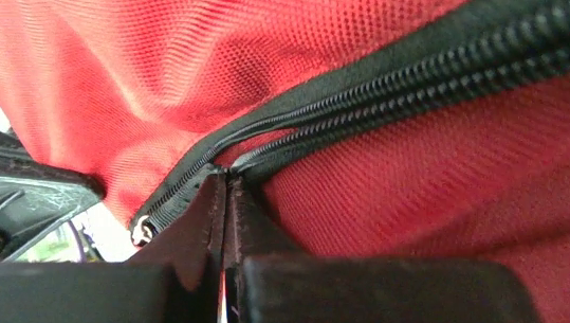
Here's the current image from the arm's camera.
**Pixel <478, 180> is how far from the camera?**
about 9.2 centimetres

**What's the z-distance of pixel <510, 68> from the camera?**
about 7.7 centimetres

**Work out how far pixel <244, 47> is from the camera's viewpoint.**
about 10.4 centimetres

**What distance is pixel <241, 21> from the camera at?**
about 10.0 centimetres

**is pixel <224, 131> further away than 30 centimetres from cam
Return a boolean.**
false

**what depth is pixel <380, 286> at**
about 3.4 centimetres

**what is distance between pixel <426, 85> and pixel <241, 21>**
about 4.2 centimetres

